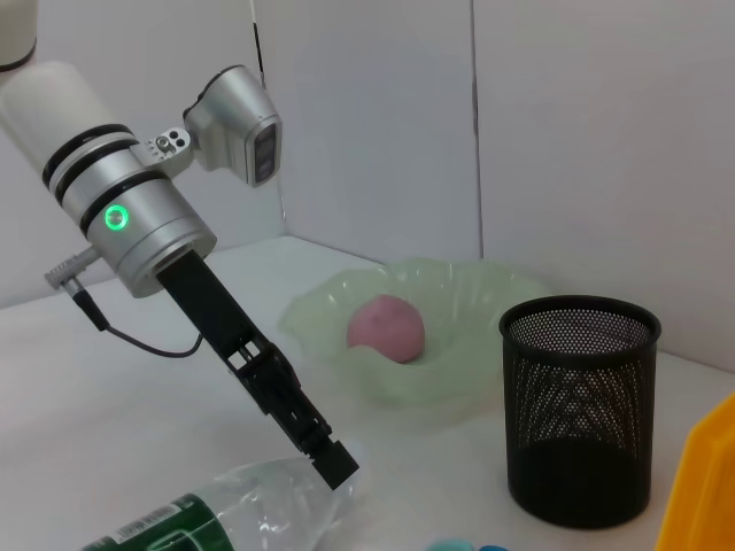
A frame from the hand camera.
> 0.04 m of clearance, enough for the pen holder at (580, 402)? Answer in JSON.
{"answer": false}
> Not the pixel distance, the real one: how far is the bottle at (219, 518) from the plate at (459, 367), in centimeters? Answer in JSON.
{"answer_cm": 21.7}
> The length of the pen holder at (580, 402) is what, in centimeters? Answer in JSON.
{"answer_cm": 12.8}
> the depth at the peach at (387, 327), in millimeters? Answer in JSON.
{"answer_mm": 569}
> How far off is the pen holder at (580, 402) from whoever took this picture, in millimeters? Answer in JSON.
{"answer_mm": 349}
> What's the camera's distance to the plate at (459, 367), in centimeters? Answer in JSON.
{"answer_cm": 50.3}
